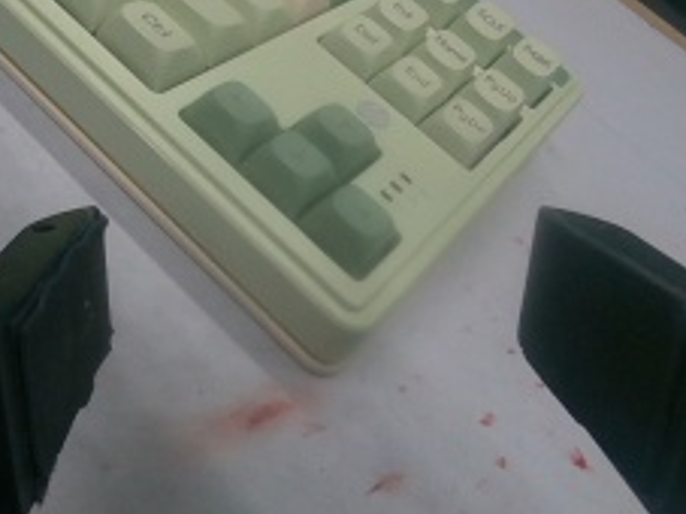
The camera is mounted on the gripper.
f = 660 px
<question>When you look at this picture and think about how far things are from the camera, which would you say is nearer, the point at (587, 391) or the point at (291, 34)? Reply in plain English.</question>
<answer>Comparing the point at (587, 391) with the point at (291, 34), the nearer to the camera is the point at (587, 391).</answer>
<question>When you look at this picture and think about how far things are from the camera, which would you say is nearer, the point at (488, 25) or the point at (590, 328)? Reply in plain English.</question>
<answer>Comparing the point at (488, 25) with the point at (590, 328), the nearer to the camera is the point at (590, 328).</answer>
<question>When you look at this picture and think about how far things are from the camera, which would you say is nearer, the point at (575, 391) or the point at (385, 176)? Reply in plain English.</question>
<answer>Comparing the point at (575, 391) with the point at (385, 176), the nearer to the camera is the point at (575, 391).</answer>
<question>Between the point at (590, 328) and the point at (22, 1), what's the distance? Reply in plain English.</question>
<answer>The Euclidean distance from the point at (590, 328) to the point at (22, 1) measures 14.5 cm.</answer>
<question>How far from the camera would you say the point at (22, 1) is? Reply in plain English.</question>
<answer>The point at (22, 1) is at a depth of 15.1 cm.</answer>
<question>How far are the point at (575, 391) and the point at (488, 25) from each other? Reply in plain English.</question>
<answer>As the crow flies, the point at (575, 391) to the point at (488, 25) is 15.1 cm.</answer>
